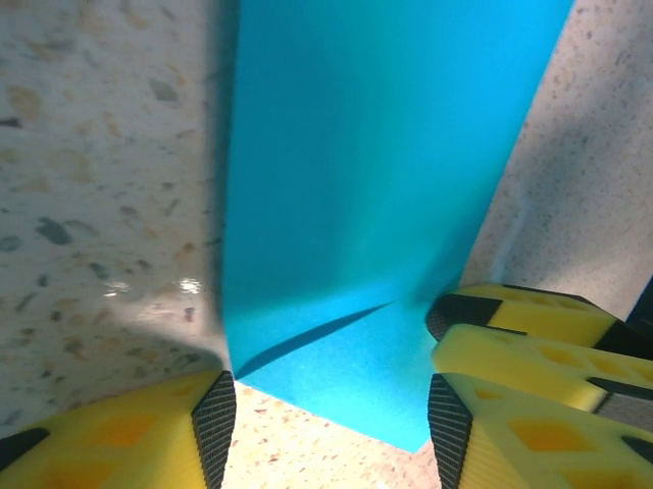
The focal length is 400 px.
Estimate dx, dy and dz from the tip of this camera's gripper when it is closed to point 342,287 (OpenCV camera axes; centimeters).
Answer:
(0.3, -2.3, 1.0)

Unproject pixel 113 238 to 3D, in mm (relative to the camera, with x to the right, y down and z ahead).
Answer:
(-34, -1, 64)

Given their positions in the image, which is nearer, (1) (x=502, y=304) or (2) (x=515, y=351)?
(2) (x=515, y=351)

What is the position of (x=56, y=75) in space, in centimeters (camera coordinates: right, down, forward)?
(-3.5, -2.2, 5.1)

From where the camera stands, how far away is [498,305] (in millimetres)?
141

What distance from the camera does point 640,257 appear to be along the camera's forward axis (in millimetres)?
367

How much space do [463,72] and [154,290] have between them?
0.087m

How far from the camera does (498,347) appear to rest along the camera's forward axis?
106 mm

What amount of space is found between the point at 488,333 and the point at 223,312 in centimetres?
7.4

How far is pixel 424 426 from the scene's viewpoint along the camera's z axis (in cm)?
17.6

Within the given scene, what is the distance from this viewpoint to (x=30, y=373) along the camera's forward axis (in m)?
0.065

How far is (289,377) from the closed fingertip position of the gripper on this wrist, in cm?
1.9

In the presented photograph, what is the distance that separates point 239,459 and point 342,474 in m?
0.065

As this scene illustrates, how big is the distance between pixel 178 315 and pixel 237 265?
0.015m

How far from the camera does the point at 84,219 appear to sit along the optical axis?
6.0cm

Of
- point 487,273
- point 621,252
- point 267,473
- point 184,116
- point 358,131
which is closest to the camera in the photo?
point 184,116

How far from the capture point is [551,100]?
5.28 inches

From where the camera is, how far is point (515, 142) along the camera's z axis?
0.422 ft

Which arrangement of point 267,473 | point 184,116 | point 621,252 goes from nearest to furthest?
point 184,116, point 267,473, point 621,252

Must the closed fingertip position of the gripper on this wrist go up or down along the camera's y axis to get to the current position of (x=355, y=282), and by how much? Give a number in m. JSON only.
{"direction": "up", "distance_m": 0.024}

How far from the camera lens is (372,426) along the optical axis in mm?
149

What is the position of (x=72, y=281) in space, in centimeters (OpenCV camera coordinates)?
(-4.0, 0.6, 6.3)

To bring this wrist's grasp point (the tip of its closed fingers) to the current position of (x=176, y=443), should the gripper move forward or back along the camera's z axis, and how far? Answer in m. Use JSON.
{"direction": "back", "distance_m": 0.032}

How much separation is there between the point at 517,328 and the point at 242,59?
12.9cm

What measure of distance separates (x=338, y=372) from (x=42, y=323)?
0.081 m

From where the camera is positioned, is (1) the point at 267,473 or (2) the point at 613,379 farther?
(1) the point at 267,473
